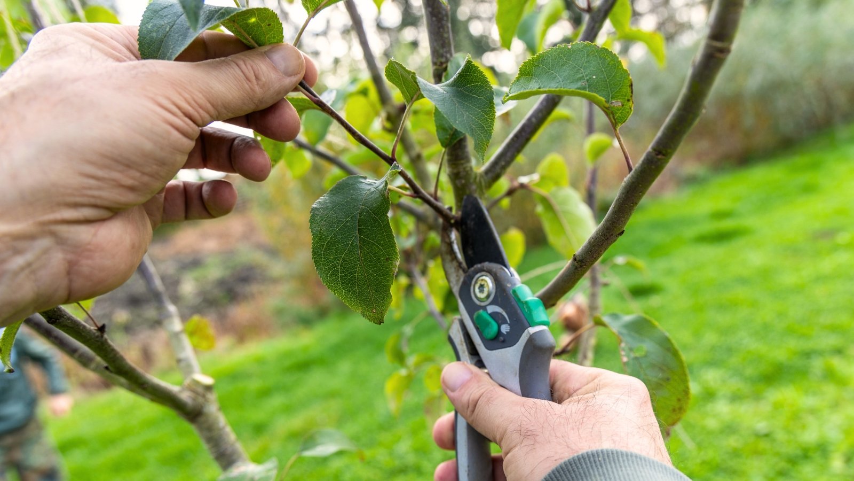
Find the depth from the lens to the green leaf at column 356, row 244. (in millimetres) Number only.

325

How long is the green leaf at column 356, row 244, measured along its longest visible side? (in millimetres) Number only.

70

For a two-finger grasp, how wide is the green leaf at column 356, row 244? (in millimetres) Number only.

40

